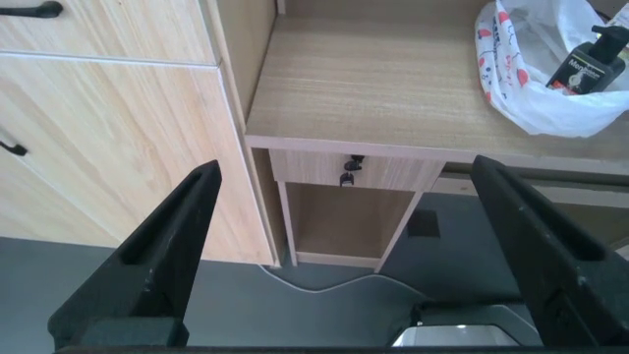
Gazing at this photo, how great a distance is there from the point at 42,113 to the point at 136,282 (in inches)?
21.86

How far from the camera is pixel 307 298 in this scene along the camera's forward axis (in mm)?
1009

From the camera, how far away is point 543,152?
1.520 feet

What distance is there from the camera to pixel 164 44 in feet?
1.196

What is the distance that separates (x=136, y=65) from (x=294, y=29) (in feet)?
1.033

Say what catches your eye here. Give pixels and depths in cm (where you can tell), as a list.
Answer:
- pump bottle (590, 61): 43.1 cm
- counter (349, 170): 50.4 cm
- bag (532, 79)

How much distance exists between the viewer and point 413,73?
54.8 centimetres

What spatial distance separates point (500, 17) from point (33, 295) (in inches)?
55.19

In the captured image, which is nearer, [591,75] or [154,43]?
[154,43]

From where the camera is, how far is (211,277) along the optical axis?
1.043 metres

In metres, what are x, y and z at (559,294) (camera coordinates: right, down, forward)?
(0.062, 0.028, 0.082)

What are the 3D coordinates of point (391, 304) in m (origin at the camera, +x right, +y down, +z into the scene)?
(0.238, 0.374, 1.003)

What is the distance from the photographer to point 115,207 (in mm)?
721

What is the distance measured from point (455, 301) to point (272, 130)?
0.857 meters

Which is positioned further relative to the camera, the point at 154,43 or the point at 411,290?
the point at 411,290

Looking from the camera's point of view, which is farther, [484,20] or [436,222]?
[436,222]

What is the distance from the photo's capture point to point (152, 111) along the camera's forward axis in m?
0.456

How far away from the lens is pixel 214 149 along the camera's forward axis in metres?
0.517
